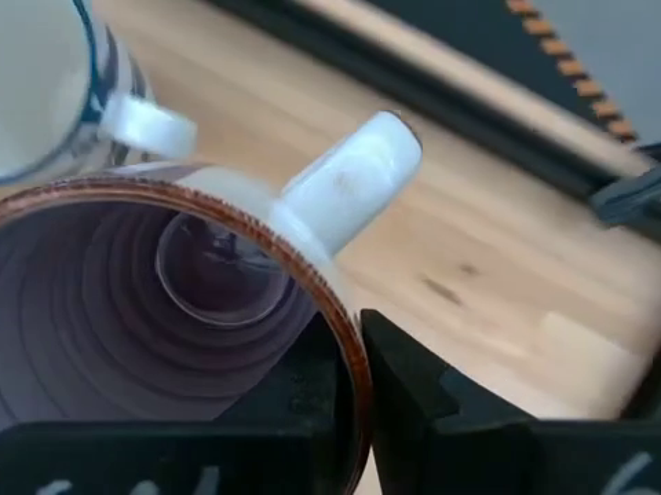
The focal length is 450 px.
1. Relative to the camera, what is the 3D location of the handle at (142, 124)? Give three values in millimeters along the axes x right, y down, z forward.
(-64, -49, 174)
